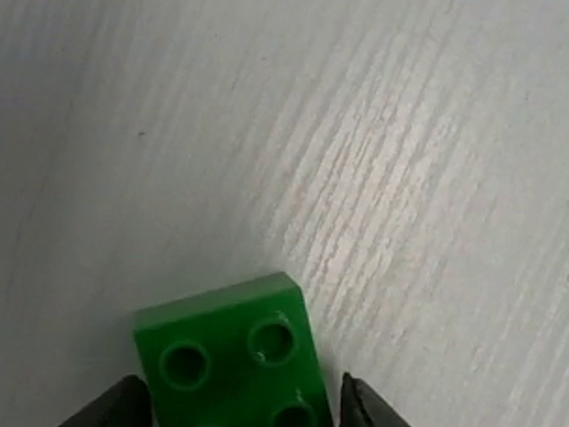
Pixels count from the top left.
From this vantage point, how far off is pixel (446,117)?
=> 0.154 m
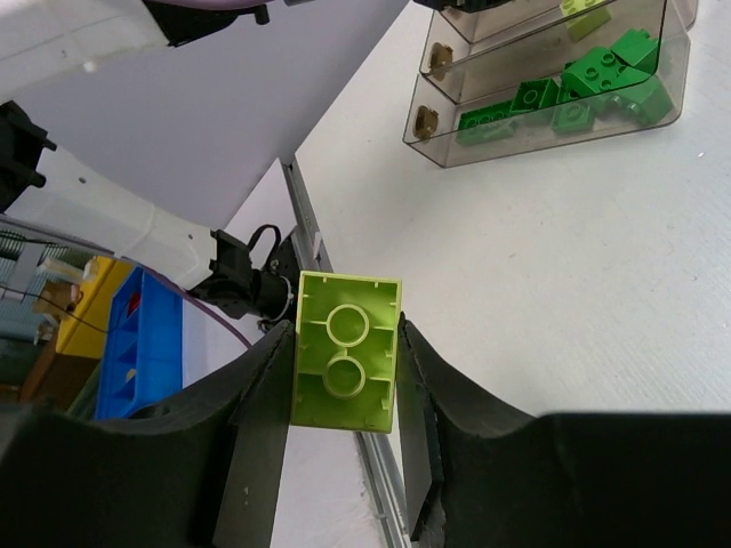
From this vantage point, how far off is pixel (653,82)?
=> 0.300 m
